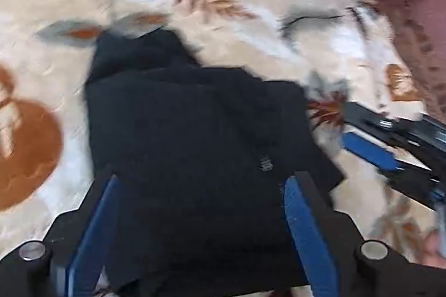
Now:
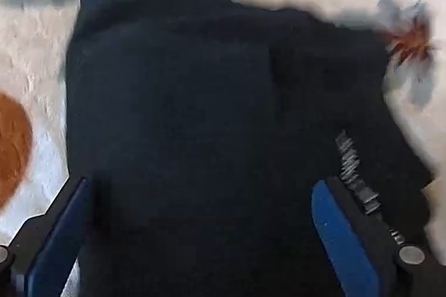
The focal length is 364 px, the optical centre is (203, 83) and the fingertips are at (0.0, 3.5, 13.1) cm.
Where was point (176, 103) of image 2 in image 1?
[172, 128]
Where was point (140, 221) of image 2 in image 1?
[144, 209]
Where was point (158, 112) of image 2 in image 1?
[159, 130]
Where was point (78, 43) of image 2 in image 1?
[96, 78]
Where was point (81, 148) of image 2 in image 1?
[102, 152]
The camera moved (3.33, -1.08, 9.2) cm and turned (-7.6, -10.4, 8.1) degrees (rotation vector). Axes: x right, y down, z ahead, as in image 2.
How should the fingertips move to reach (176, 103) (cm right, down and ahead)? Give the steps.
Same point in image 1: (172, 128)
Lens distortion: small
Without the rotation = (172, 128) rotated by (7.6, 10.4, -8.1) degrees = (241, 79)
Parallax in x = 241 - 176 = 65 px
Pixels from centre = 241 - 203 = 38 px
Depth = (focal length * move right - pixels from centre * move ahead) / parallax = (364 * 3.33 - 38 * 9.2) / 65 = (1212.12 - 349.6) / 65 = 862.52 / 65 = 13.3 cm
Right of the camera = (x - centre x) * depth / focal length = (176 - 203) * 13.3 / 364 = -1.0 cm
Down from the camera = (y - centre y) * depth / focal length = (103 - 83) * 13.3 / 364 = 0.7 cm
Offset = (right, down, depth) - fingertips = (-1.0, 0.7, 13.3) - (0.0, 3.5, 13.1) = (-1.0, -2.8, 0.2) cm
Between the fingers? no
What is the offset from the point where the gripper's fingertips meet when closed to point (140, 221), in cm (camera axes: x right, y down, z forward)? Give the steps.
Same point in image 1: (144, 209)
Lens distortion: noticeable, but triangulation still works here
Without the rotation = (144, 209) rotated by (7.6, 10.4, -8.1) degrees = (226, 158)
Parallax in x = 226 - 140 = 86 px
Pixels from centre = 226 - 203 = 23 px
Depth = (focal length * move right - pixels from centre * move ahead) / parallax = (364 * 3.33 - 23 * 9.2) / 86 = (1212.12 - 211.6) / 86 = 1000.52 / 86 = 11.6 cm
Right of the camera: about -2.2 cm
Down from the camera: about 4.7 cm
Offset = (right, down, depth) - fingertips = (-2.2, 4.7, 11.6) - (0.0, 3.5, 13.1) = (-2.2, 1.2, -1.5) cm
Between the fingers? maybe
